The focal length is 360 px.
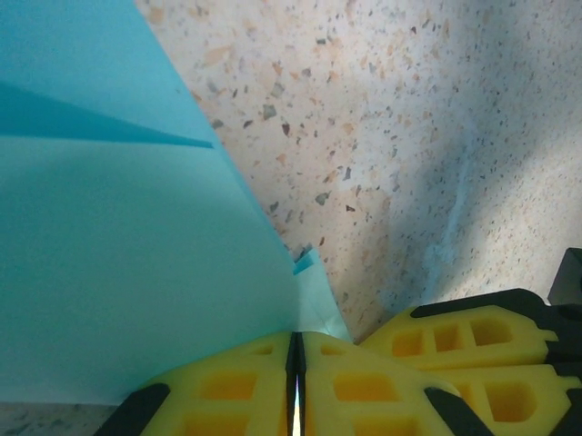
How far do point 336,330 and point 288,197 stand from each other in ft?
0.168

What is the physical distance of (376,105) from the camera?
89 millimetres

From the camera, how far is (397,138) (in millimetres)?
99

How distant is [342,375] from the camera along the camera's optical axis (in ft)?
0.225

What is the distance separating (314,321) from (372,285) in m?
0.028

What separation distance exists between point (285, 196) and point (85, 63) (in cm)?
4.4

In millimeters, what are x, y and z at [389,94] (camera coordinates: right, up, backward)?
(26, 32, -91)

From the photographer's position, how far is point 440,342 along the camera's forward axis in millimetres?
111

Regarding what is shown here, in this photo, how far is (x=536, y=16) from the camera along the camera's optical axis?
0.136 meters

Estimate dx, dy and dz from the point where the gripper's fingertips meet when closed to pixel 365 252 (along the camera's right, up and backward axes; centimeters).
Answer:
(2.1, 2.4, -1.3)

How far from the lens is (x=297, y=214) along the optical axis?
0.271 feet

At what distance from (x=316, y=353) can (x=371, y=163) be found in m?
0.050

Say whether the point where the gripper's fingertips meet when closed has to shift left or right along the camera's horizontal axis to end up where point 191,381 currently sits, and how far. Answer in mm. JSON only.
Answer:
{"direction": "left", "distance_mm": 20}

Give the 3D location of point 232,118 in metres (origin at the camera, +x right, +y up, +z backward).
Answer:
(-0.011, 0.018, -0.064)

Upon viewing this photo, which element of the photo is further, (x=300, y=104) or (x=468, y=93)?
(x=468, y=93)

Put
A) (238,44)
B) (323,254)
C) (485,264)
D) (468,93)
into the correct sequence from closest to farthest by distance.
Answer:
(238,44), (323,254), (468,93), (485,264)

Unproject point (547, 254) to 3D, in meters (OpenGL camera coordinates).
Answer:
(0.214, -0.031, -0.292)

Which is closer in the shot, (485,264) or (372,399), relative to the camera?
(372,399)

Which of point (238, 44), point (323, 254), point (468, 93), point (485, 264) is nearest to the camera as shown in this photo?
point (238, 44)

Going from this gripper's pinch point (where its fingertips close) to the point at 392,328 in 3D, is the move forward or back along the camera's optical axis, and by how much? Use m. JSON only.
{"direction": "forward", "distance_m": 0.025}

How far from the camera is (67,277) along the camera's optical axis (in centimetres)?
5.2

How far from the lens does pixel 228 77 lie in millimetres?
61

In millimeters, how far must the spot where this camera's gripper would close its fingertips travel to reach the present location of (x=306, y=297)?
14

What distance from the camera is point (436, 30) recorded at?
9.6 cm

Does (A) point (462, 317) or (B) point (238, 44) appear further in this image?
(A) point (462, 317)

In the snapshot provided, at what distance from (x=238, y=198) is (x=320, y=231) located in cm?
2.9
